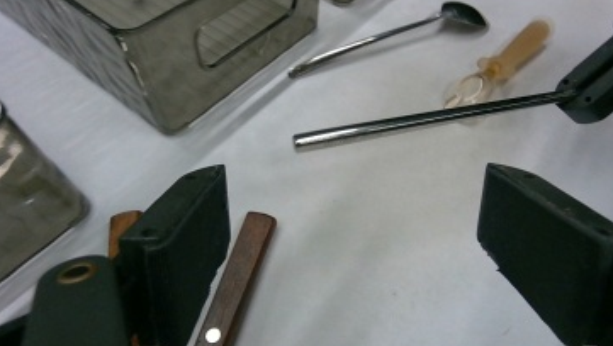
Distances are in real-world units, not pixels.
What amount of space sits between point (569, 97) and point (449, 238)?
95mm

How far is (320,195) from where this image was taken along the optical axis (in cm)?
20.9

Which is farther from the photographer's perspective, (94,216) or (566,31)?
(566,31)

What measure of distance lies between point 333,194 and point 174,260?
14.6 centimetres

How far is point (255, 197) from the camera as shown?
0.682 feet

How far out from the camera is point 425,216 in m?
0.203

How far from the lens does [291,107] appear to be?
0.244m

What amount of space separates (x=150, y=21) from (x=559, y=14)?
13.17 inches

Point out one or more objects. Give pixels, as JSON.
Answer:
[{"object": "thin metal rod", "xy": [425, 116]}]

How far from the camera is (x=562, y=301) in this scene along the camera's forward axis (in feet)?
0.227

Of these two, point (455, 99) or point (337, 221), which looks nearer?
point (337, 221)

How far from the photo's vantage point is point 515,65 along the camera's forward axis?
258mm

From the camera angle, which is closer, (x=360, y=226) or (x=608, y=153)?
(x=360, y=226)

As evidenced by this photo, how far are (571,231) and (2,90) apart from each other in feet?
1.029

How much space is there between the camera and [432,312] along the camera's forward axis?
175mm

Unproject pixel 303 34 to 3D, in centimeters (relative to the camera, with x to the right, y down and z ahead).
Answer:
(-0.2, -10.5, 27.7)

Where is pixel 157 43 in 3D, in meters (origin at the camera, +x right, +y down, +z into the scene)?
(-0.071, -0.062, 0.178)

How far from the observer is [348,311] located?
176 millimetres
